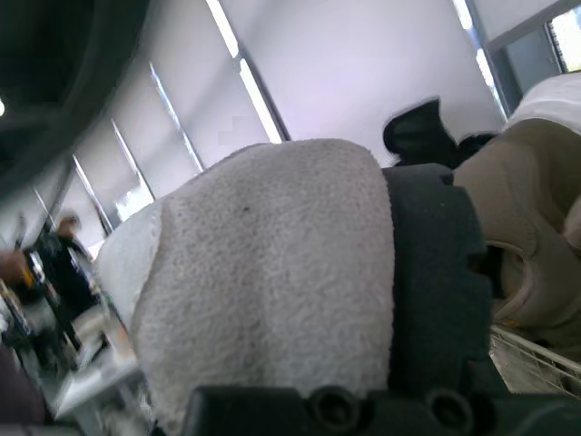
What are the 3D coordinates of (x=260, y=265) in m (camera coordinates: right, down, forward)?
(-0.007, 0.010, 0.079)

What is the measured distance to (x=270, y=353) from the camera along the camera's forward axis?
2.86 inches

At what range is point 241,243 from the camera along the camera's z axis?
3.22 inches

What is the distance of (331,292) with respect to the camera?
7.4cm

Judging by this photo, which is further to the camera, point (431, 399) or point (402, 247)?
point (402, 247)

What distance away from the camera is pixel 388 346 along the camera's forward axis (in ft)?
0.240

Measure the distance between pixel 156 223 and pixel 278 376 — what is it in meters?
0.047

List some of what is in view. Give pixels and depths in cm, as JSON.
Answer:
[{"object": "suede", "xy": [272, 272], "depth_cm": 7.7}]

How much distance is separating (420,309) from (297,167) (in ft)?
0.144

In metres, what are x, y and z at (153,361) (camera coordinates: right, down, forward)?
(-0.030, 0.031, 0.078)

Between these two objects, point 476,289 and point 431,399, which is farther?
point 476,289

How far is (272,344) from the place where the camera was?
7.3 centimetres

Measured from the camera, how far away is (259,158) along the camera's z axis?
0.095m

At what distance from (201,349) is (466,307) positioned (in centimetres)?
6.0

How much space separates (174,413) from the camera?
74 mm

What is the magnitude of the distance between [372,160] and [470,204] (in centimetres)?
2.7

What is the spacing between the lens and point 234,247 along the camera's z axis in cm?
8.2
